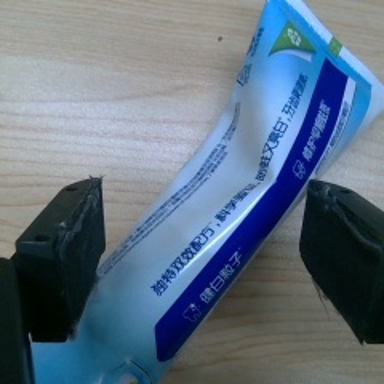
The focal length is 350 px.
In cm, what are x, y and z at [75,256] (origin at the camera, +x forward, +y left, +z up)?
(7.5, 2.5, -1.4)

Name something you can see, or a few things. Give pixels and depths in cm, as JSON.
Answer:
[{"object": "toothpaste tube", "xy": [253, 184], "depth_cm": 10.6}]

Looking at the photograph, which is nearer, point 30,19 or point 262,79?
point 262,79

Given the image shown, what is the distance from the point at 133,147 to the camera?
133mm

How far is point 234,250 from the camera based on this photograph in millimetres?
101

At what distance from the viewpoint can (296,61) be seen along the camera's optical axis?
100 mm

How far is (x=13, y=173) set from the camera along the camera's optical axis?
0.129m

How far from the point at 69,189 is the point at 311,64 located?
0.075 metres

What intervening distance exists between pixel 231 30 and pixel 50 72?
76 mm

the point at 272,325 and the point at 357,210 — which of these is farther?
the point at 272,325

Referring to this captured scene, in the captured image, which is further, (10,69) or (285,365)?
(10,69)

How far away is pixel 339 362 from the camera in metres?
0.119

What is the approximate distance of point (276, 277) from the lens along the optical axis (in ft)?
0.406

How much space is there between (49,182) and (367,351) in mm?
127

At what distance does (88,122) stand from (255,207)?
0.074 m

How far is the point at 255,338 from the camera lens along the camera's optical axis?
0.120m

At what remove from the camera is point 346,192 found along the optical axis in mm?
89

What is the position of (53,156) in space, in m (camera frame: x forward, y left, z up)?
(0.131, 0.053, 0.014)
